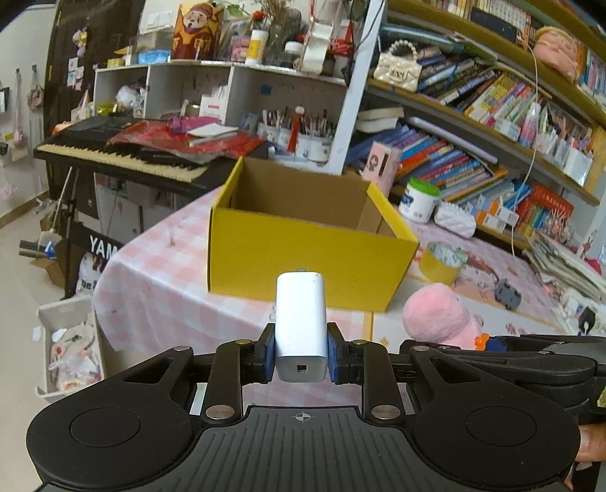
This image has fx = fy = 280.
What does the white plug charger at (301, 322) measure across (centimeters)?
2.4 cm
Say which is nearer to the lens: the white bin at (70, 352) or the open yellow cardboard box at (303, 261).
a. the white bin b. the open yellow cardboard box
b
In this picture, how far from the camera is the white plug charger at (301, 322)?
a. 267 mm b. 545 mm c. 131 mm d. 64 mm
c
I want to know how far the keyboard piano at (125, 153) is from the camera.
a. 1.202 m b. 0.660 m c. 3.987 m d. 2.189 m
b
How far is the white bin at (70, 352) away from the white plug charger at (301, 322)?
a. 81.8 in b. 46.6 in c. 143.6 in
b
